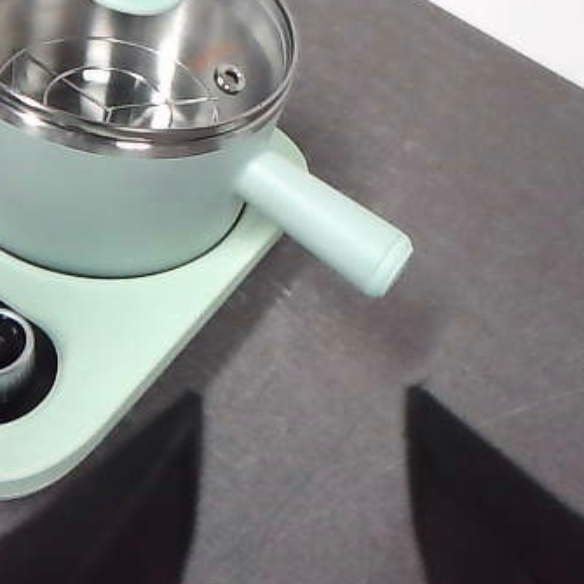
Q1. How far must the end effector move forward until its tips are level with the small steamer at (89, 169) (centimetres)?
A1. 18.9 centimeters.

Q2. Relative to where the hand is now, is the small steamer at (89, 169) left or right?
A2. Left.

